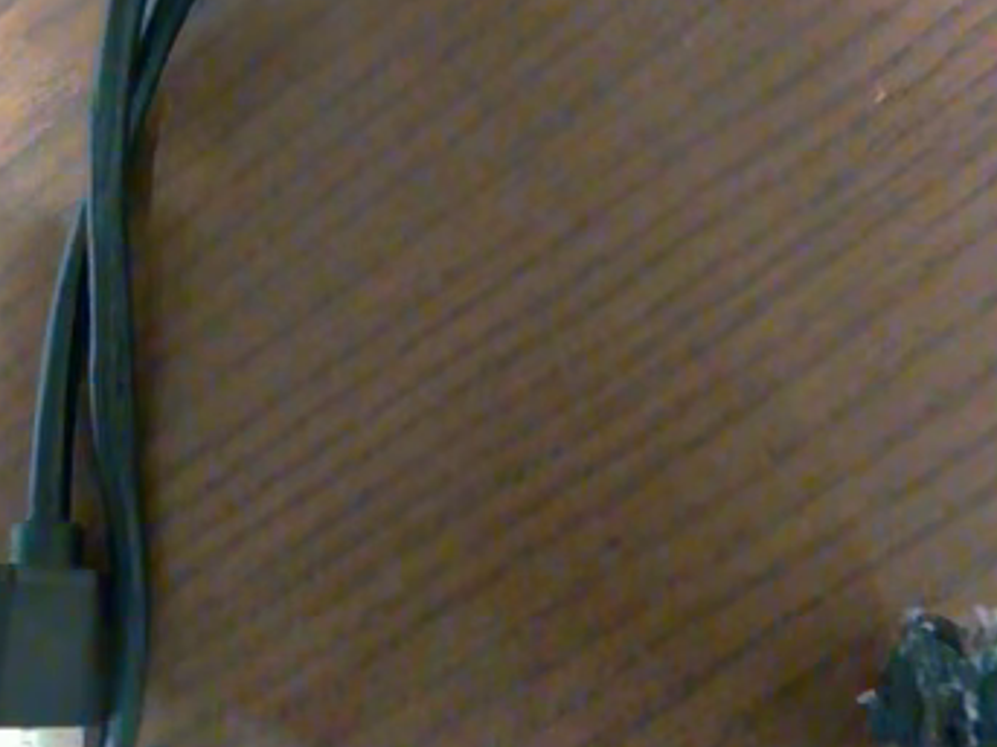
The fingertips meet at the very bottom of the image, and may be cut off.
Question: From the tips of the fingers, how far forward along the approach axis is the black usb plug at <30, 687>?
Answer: 1.1 cm

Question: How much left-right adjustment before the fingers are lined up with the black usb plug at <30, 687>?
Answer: 4.1 cm to the left

